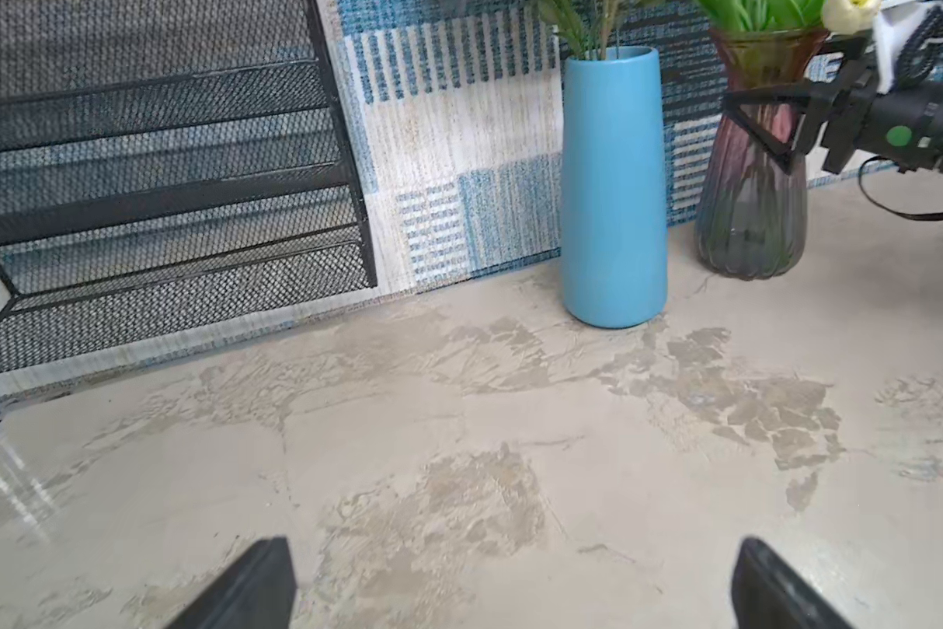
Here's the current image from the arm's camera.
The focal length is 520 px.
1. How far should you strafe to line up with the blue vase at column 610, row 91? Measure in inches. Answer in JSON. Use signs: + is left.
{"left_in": -3.2}
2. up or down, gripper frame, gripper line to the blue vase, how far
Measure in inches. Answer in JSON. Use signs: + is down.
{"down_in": -0.9}
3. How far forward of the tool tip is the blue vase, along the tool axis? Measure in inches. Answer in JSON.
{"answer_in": 13.3}
